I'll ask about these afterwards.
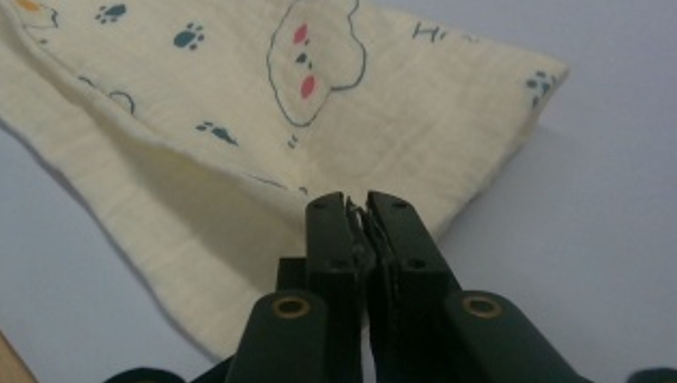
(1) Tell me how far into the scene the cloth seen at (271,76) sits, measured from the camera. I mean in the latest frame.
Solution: approximately 20.0 cm
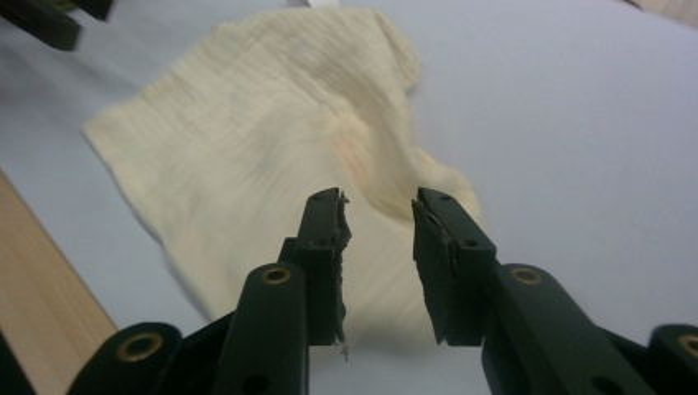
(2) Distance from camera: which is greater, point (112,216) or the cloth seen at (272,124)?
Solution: the cloth seen at (272,124)
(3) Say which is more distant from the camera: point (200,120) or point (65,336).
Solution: point (200,120)
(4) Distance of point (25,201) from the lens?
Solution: approximately 23.4 cm
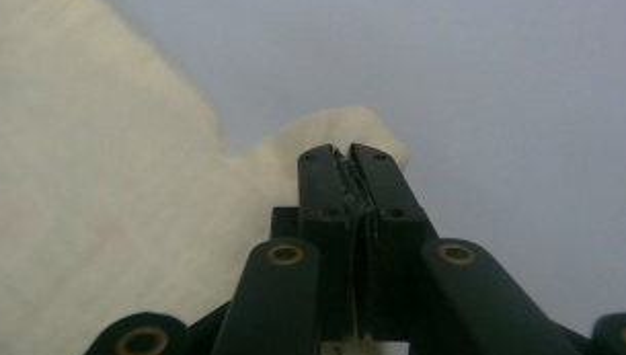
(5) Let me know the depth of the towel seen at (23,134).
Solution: approximately 16.6 cm
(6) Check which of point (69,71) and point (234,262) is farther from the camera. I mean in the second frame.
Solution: point (69,71)
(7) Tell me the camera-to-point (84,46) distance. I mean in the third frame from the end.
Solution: approximately 21.4 cm
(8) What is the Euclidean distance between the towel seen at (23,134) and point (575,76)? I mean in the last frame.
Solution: approximately 21.2 cm
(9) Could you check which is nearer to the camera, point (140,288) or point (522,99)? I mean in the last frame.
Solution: point (140,288)
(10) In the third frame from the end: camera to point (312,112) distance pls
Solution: approximately 18.5 cm
